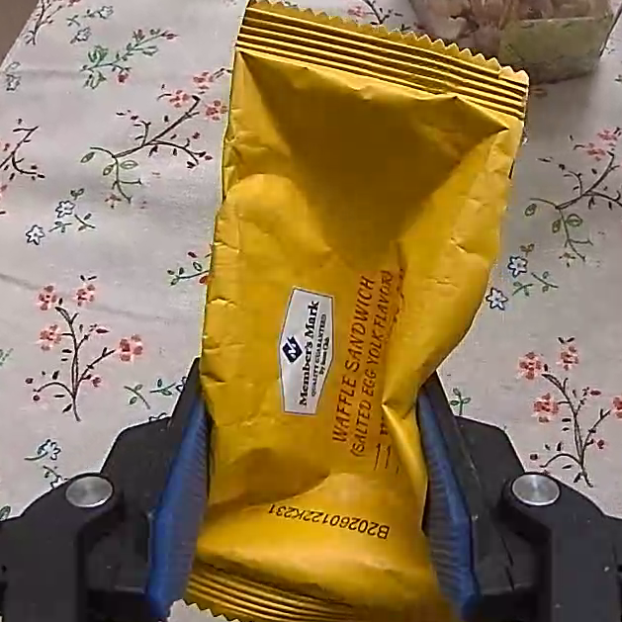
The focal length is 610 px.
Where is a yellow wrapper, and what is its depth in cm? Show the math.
Pixel: (360, 266)
Edges: (202, 327), (455, 346)
Span in pixels = √((455 - 202)² + (346 - 327)²) = 254 px
Physical span ≈ 4.4 cm
Distance from the camera = focal length × physical span / span in pixels = 610 × 4.4 / 254 = 10.6 cm
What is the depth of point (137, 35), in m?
0.306
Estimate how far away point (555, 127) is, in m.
0.276
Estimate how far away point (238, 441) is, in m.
0.100
